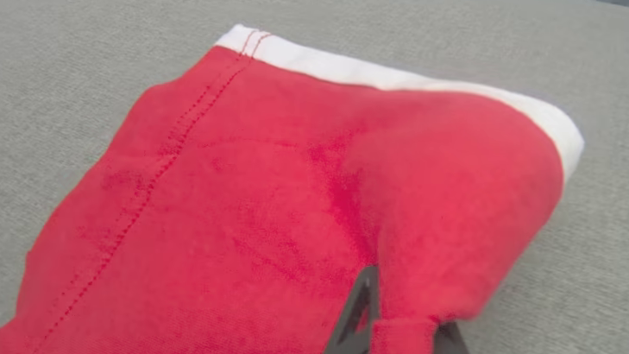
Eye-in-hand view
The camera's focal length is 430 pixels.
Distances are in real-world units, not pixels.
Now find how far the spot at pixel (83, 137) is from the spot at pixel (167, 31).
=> 0.108 m.
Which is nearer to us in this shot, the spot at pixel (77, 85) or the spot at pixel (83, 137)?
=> The spot at pixel (83, 137).
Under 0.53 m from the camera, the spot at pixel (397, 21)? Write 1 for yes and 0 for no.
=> 1
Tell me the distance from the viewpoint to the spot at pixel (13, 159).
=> 0.245 m.
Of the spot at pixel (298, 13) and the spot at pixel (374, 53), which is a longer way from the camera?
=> The spot at pixel (298, 13).
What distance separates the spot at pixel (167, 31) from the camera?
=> 0.314 m.
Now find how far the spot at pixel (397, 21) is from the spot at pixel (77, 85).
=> 0.201 m.
